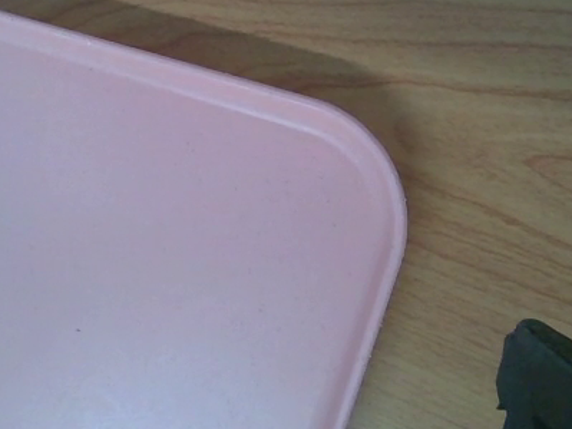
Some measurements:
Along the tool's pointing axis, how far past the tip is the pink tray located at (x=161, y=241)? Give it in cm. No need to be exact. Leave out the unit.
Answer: 8
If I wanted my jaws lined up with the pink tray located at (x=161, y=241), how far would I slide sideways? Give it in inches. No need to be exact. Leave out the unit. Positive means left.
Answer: 1
